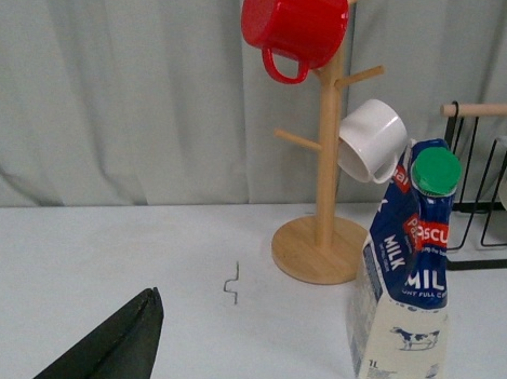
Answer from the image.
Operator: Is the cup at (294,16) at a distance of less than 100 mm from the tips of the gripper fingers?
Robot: no
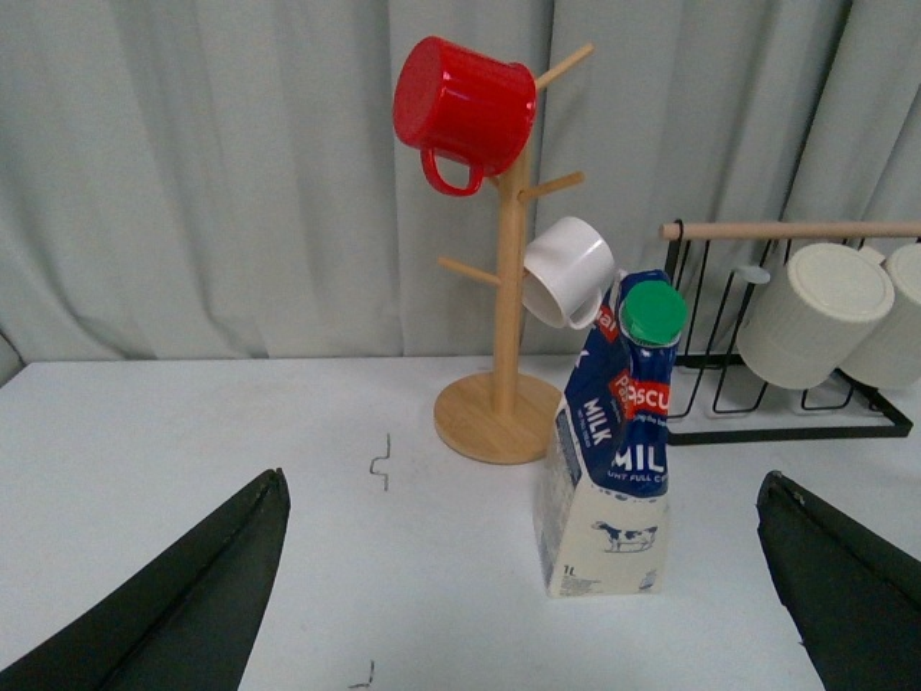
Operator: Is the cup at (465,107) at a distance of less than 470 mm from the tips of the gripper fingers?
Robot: yes
